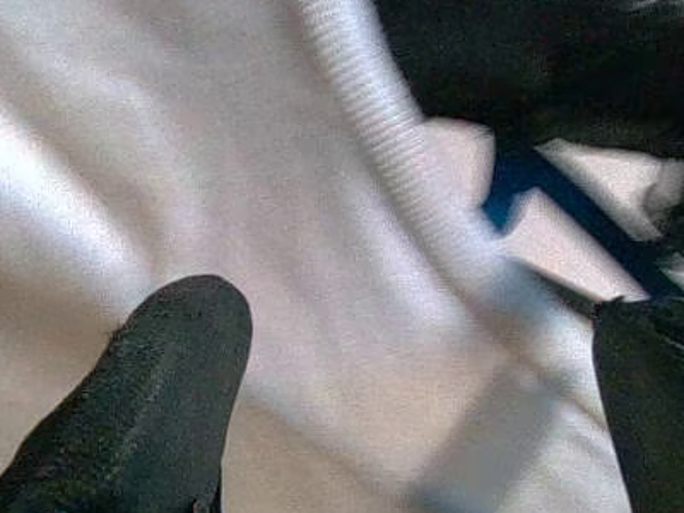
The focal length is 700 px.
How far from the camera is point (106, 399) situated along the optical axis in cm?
6.7

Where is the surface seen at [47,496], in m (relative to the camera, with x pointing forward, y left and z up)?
(0.057, 0.024, -0.020)

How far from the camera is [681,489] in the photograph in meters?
0.074

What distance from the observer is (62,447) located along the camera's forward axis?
0.203 ft

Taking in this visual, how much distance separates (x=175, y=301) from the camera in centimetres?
9.0

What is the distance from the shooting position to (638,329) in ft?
0.279

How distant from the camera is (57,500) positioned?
0.057 meters

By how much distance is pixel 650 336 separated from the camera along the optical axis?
0.082 m

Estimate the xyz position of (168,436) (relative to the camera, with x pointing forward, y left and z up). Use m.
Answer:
(0.069, 0.017, -0.018)

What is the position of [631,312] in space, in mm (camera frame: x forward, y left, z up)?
(90, -38, -7)

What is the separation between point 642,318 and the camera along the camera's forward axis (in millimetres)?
86

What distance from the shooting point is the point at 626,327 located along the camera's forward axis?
0.089m
